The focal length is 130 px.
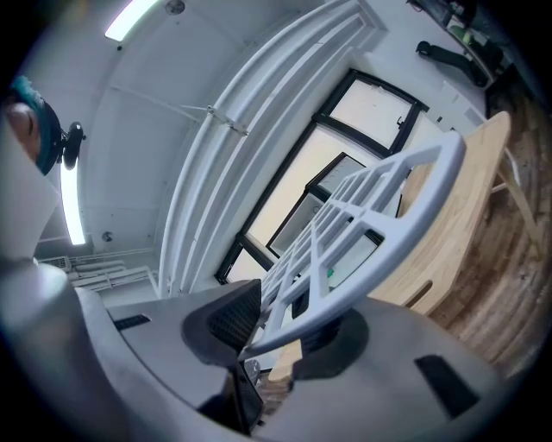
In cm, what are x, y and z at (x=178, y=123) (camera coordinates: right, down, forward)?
(-131.8, -125.7, 127.4)

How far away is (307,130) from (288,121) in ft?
1.06

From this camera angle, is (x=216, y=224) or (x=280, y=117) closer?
(x=280, y=117)

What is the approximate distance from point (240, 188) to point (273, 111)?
2.743 feet

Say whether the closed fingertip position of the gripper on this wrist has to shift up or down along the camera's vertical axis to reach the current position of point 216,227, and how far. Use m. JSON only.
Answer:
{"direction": "down", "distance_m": 0.080}

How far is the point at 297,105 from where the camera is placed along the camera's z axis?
986 millimetres

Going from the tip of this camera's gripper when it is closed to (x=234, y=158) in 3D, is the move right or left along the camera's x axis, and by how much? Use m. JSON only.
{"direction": "left", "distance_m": 0.385}

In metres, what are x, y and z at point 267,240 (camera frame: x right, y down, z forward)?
(-0.098, 0.292, 1.549)

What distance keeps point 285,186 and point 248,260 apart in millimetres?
1042

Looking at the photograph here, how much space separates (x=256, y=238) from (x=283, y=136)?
1189 mm

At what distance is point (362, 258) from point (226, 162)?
3.950 ft

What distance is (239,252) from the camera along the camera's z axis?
1.69 metres

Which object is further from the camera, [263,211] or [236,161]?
[263,211]

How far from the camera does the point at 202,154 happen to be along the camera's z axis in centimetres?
82.4

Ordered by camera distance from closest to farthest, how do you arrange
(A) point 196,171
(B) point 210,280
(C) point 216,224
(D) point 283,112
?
(A) point 196,171 < (D) point 283,112 < (C) point 216,224 < (B) point 210,280

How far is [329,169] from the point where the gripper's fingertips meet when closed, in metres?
0.67

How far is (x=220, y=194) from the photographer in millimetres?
1297

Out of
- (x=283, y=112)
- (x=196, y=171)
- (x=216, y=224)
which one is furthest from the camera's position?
(x=216, y=224)

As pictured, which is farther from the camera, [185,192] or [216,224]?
[216,224]

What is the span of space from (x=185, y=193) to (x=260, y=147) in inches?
31.64

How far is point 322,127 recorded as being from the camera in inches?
47.60

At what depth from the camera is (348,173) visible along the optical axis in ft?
2.08

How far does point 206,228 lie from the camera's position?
4.714ft

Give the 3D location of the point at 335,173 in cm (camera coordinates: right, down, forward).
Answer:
(31.1, -22.2, 63.0)

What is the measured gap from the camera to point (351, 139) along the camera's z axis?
3.469 ft

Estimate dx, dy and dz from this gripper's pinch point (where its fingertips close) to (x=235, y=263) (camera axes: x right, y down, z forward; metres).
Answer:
(-0.577, 0.626, 1.645)

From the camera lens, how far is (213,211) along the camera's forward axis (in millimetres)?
1366
